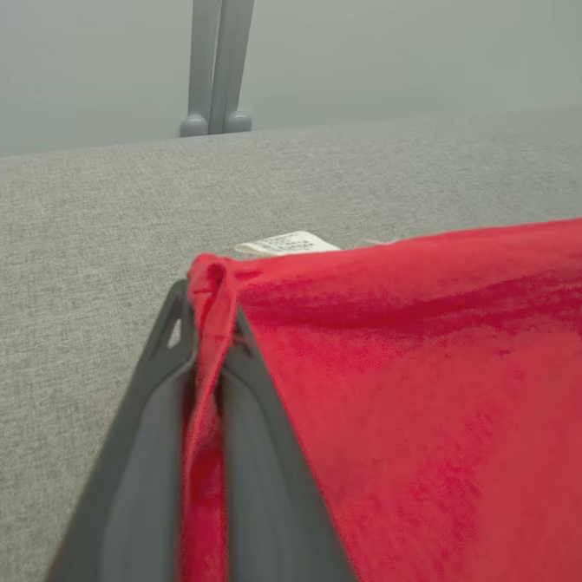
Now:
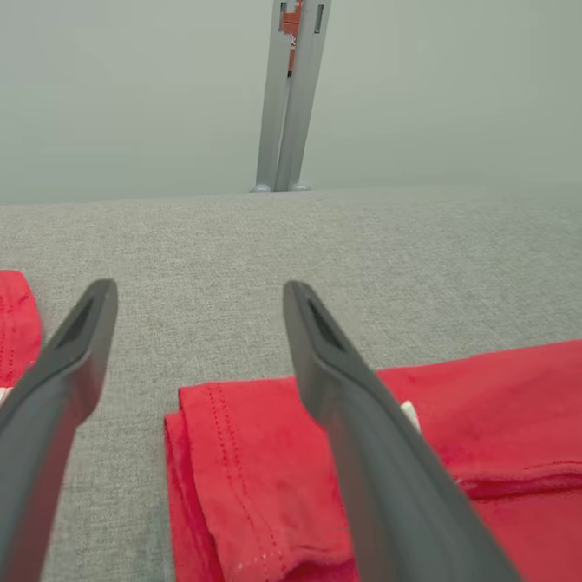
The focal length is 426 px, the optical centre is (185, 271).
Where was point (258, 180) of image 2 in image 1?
[191, 109]
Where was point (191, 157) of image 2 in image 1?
[106, 82]
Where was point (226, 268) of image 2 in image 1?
[170, 279]
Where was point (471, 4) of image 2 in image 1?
out of view
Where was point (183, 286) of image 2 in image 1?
[106, 322]
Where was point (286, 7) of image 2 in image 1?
out of view
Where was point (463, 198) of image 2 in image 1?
[447, 137]
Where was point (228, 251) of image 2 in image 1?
[170, 246]
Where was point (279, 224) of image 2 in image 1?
[235, 191]
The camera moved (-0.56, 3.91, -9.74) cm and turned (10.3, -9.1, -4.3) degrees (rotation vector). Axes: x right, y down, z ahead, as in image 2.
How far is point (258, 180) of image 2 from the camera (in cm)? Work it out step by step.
Match in image 1: (191, 109)
Lens distortion: small
Corrected for the turn = (191, 109) rotated by (-10.3, 9.1, 4.3) degrees = (267, 193)
Parallax in y = 193 - 180 = 13 px
Pixels from centre = 193 - 271 = -78 px
Depth = (focal length · move down - pixels from centre · move ahead) / parallax = (426 · 3.91 - (-78) · (-9.74)) / 13 = (1665.66 - 759.72) / 13 = 905.94 / 13 = 69.7 cm
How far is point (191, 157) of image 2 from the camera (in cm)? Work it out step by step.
Match in image 1: (106, 82)
Lens distortion: small
Corrected for the turn = (106, 82) rotated by (-10.3, 9.1, 4.3) degrees = (188, 167)
Parallax in y = 167 - 157 = 10 px
Pixels from centre = 167 - 271 = -104 px
Depth = (focal length · move down - pixels from centre · move ahead) / parallax = (426 · 3.91 - (-104) · (-9.74)) / 10 = (1665.66 - 1012.96) / 10 = 652.7 / 10 = 65.3 cm
